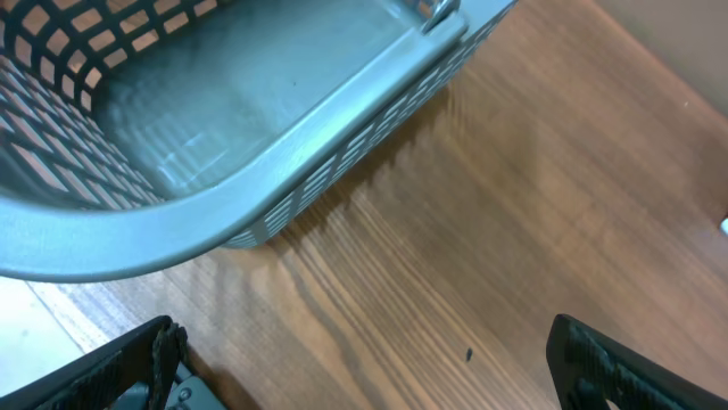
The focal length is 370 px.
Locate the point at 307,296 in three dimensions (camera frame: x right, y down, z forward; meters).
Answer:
(-0.058, 0.092, 0.375)

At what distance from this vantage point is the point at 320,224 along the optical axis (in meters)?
0.397

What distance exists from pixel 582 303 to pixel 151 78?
536 millimetres

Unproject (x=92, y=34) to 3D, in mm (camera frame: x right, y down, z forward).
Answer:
(-243, -153, 325)

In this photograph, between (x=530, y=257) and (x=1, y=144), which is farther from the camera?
(x=530, y=257)

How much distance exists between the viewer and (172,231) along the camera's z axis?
10.2 centimetres

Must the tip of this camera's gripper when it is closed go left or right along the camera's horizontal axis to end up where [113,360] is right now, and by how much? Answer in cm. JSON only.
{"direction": "left", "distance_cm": 4.9}

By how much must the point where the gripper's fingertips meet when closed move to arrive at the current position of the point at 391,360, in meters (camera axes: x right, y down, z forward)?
(0.028, 0.122, 0.276)

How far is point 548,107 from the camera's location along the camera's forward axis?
0.498 metres

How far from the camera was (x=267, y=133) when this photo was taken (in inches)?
15.39

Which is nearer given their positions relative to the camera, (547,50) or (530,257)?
(530,257)

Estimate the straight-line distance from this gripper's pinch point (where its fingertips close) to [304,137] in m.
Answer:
0.061

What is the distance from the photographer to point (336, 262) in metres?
0.389

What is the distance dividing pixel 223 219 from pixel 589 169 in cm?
50.6

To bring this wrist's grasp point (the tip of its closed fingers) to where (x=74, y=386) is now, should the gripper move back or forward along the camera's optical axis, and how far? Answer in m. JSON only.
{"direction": "back", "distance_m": 0.032}

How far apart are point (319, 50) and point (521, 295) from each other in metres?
0.364

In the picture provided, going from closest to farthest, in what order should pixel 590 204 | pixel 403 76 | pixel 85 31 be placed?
pixel 403 76 → pixel 85 31 → pixel 590 204

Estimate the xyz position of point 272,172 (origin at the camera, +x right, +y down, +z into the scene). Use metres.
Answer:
(-0.028, -0.010, 0.111)

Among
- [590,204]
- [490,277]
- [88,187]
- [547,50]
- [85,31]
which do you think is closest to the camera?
[88,187]

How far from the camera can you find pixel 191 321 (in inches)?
13.83

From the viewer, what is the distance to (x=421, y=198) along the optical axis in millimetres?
426

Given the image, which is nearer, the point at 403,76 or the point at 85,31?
the point at 403,76

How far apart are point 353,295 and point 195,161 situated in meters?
0.211

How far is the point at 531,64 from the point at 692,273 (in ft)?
1.117

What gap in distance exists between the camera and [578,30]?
0.550m

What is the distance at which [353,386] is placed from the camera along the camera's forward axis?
358mm

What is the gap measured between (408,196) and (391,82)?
303mm
